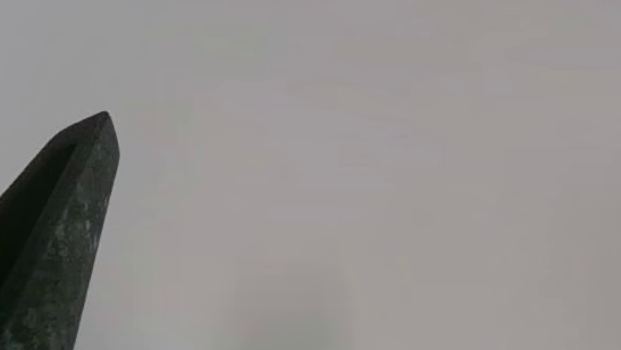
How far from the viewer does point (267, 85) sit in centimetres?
36.2

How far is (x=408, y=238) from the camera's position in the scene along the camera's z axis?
1.009ft

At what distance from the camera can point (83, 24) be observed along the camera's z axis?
0.40 m

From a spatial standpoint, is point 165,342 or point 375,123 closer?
point 165,342

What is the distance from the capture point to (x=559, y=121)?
33.1 centimetres

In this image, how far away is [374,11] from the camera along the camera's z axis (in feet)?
1.25

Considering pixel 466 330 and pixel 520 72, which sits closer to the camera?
pixel 466 330

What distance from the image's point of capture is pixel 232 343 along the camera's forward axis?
292mm

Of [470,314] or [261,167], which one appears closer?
[470,314]

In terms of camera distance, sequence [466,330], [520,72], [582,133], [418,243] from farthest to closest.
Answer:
[520,72] → [582,133] → [418,243] → [466,330]

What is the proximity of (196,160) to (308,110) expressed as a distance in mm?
58

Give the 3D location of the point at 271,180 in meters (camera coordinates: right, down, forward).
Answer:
(-0.017, 0.002, 0.331)

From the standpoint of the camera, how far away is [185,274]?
0.31 metres

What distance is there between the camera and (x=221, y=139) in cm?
34.7

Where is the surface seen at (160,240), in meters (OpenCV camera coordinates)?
(-0.064, 0.028, 0.321)

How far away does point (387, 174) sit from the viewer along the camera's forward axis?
1.068 feet

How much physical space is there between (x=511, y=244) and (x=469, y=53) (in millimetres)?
106

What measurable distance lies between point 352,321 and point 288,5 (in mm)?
181

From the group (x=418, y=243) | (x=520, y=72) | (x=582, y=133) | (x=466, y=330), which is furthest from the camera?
(x=520, y=72)

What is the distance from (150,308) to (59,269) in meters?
0.21

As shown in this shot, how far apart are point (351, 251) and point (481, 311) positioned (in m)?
0.06

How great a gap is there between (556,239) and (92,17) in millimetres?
269

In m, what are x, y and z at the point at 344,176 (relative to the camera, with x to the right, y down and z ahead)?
(0.016, 0.001, 0.328)
